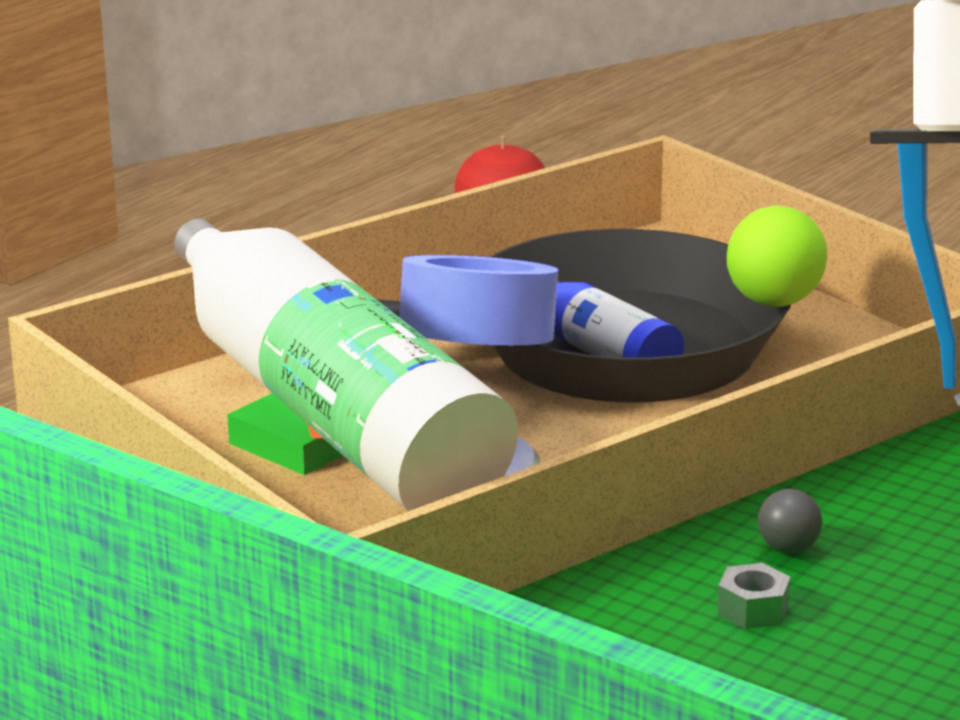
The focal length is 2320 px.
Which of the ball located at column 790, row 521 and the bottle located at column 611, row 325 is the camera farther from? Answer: the bottle
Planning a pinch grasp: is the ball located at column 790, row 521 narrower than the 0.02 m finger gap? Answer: no
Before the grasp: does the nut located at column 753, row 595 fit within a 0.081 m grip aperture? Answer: yes
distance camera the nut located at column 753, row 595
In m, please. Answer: 1.36 m
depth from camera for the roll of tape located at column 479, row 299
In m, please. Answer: 1.54 m
